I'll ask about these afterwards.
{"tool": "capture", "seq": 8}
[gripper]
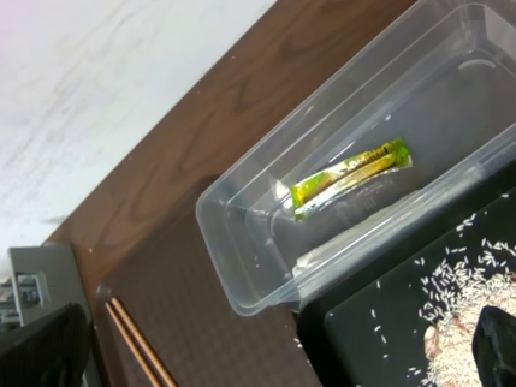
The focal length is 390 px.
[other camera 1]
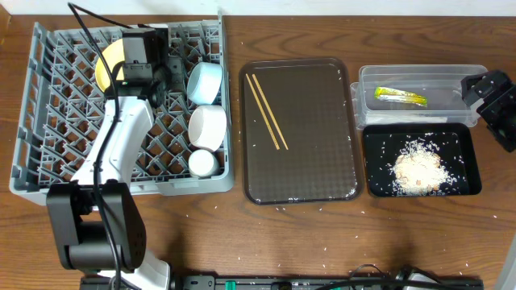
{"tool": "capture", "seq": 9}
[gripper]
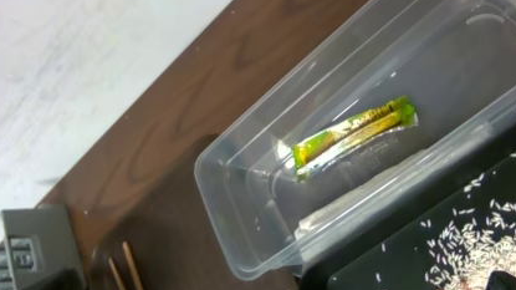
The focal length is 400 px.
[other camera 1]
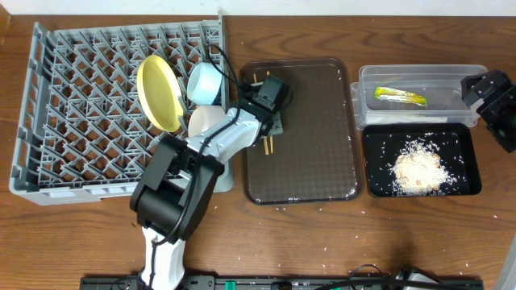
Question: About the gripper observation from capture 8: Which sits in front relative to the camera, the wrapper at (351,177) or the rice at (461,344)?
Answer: rice

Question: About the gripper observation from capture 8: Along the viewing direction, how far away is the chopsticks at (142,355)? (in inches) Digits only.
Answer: 21.2

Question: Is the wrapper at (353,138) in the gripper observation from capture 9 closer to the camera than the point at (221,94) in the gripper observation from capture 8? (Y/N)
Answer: Y.

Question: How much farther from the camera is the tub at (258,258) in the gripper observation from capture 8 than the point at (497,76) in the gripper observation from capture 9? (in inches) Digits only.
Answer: 2.9

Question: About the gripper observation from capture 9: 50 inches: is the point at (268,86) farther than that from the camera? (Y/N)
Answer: N.

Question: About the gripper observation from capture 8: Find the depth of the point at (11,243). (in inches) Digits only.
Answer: 28.3

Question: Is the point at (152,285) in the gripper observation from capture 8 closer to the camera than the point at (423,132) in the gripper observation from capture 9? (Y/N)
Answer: N.

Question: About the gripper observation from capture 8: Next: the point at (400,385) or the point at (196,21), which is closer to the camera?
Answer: point at (400,385)

